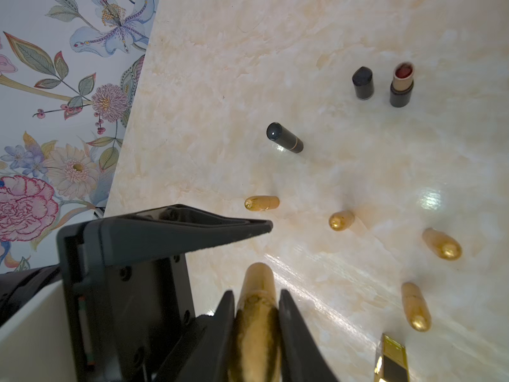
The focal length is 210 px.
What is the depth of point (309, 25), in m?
0.313
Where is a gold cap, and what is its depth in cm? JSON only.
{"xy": [260, 202], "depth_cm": 27.3}
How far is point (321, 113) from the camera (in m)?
0.294
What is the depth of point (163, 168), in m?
0.465
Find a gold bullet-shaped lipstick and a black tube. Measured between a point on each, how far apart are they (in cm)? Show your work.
Gold bullet-shaped lipstick: pixel (450, 252), depth ≈ 16.8 cm
Black tube: pixel (363, 74), depth ≈ 23.3 cm
Gap in the image plane ≈ 16.5 cm
Depth gap = 23.3 - 16.8 = 6.5 cm
Total distance = sqrt(gap in the image plane^2 + depth gap^2) = sqrt(16.5^2 + 6.5^2) = 17.7 cm
